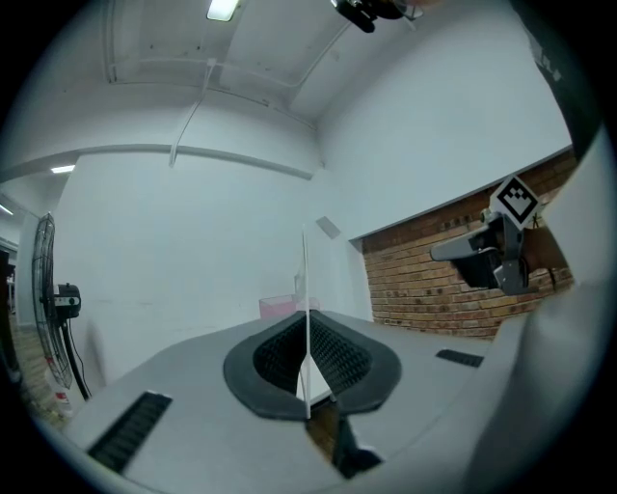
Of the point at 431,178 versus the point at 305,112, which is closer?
the point at 431,178

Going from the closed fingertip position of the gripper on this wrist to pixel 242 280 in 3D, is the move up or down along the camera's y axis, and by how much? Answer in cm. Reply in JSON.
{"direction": "down", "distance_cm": 16.6}

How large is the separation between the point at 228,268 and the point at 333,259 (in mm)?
841

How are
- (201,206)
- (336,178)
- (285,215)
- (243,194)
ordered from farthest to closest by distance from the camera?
1. (336,178)
2. (285,215)
3. (243,194)
4. (201,206)

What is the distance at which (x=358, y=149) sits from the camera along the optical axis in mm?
1102

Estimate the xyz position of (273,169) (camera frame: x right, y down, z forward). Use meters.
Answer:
(-0.297, -0.668, 1.185)

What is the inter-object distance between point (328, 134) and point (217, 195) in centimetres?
136.6

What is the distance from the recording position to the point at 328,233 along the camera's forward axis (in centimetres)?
130.9

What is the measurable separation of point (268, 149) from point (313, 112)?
3.160ft

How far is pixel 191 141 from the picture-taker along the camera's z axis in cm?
77.9

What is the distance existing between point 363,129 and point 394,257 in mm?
1116

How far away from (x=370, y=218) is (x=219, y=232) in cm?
105.7

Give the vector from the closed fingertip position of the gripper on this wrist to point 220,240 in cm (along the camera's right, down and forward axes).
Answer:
(-54.4, -7.8, 71.3)

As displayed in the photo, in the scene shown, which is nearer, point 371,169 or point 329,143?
point 371,169

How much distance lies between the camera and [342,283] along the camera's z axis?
1.176m

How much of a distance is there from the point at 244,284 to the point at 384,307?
106.6cm

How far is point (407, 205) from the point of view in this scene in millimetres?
802

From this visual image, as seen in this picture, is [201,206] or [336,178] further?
[336,178]

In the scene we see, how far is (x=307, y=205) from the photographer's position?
4.197ft

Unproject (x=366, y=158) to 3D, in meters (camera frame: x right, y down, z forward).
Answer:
(0.490, -0.704, 1.038)

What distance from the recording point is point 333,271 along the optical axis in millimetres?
1240

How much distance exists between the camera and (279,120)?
4.310 feet

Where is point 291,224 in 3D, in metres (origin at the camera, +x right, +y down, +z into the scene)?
(-0.121, -0.162, 1.141)

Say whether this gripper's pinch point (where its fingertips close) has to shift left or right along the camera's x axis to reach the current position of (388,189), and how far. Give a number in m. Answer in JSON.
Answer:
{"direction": "right", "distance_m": 0.562}

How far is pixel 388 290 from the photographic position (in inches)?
40.35

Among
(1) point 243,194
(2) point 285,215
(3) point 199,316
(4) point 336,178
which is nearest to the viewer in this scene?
(3) point 199,316

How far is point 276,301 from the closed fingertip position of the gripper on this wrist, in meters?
0.855
